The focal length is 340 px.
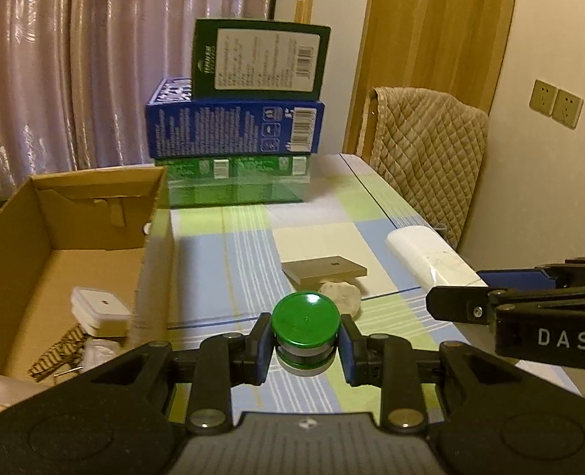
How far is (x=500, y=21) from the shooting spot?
0.69m

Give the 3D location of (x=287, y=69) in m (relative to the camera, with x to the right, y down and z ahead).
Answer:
(-0.010, -0.251, 0.462)

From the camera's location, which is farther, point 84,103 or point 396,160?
point 84,103

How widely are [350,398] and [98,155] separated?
4.904ft

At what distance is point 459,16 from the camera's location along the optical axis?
0.66 m

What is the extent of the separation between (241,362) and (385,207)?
570 mm

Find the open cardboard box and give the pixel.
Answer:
(152, 242)

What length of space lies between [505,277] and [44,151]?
1739 millimetres

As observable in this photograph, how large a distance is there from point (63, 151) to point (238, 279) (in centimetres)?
138.9

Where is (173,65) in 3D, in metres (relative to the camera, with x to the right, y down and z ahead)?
(-0.514, -0.728, 1.247)

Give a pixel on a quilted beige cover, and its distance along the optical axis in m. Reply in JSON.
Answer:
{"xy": [429, 165], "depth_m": 0.835}

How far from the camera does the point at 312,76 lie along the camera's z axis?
480mm

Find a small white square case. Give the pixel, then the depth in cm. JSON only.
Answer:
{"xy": [100, 312], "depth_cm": 30.0}

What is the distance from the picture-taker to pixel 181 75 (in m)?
1.28

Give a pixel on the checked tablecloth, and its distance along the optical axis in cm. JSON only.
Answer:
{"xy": [243, 269], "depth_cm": 45.8}

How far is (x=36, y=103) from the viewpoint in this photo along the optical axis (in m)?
1.10

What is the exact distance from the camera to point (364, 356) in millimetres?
104

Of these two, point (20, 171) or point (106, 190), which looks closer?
point (106, 190)

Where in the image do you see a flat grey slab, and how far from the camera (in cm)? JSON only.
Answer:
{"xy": [325, 271], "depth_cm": 41.8}

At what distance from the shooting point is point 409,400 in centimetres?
6.5

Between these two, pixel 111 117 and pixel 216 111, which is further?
pixel 111 117

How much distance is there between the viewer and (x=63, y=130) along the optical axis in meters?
1.23

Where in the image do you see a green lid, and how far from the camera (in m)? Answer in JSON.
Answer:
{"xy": [305, 324], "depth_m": 0.136}
